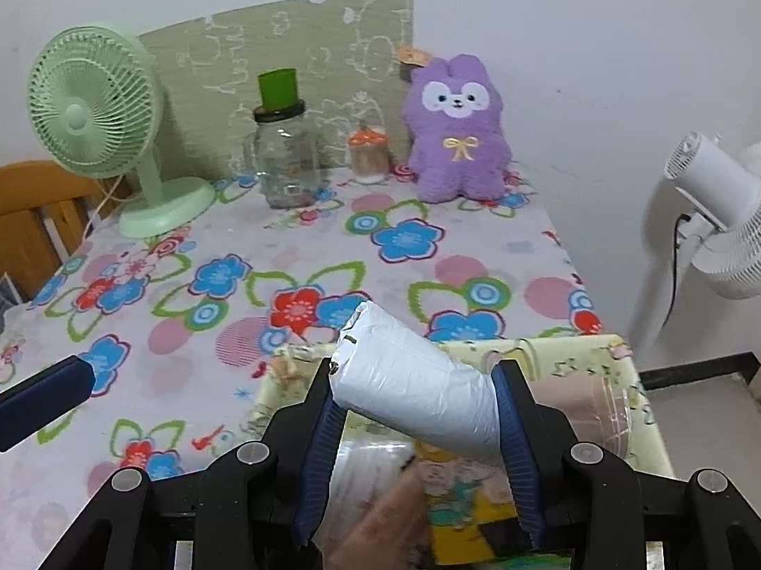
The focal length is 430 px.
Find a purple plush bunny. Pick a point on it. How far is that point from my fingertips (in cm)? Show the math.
Where the fingertips would meet: at (423, 381), depth ≈ 12.9 cm
Purple plush bunny: at (451, 107), depth ≈ 53.8 cm
Ahead = object depth - fingertip depth = 53.8 - 12.9 = 40.9 cm
Right of the fingertips ≈ 4.1 cm
Down from the fingertips ≈ -24.1 cm
Total distance = sqrt(ahead^2 + right^2 + down^2) = sqrt(40.9^2 + 4.1^2 + (-24.1)^2) = 47.6 cm
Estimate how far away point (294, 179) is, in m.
0.544
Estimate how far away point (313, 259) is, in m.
0.468
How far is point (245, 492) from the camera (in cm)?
6.5
